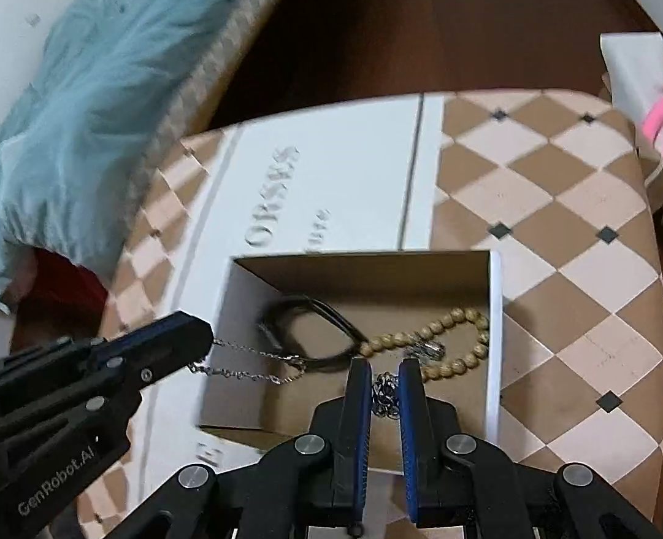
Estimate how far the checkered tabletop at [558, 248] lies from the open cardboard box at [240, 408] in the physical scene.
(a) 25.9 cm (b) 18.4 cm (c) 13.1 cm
a
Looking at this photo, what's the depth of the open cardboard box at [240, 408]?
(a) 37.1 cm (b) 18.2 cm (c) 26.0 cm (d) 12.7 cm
c
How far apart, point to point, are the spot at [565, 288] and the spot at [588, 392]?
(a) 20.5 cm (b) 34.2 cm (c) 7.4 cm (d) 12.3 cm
c
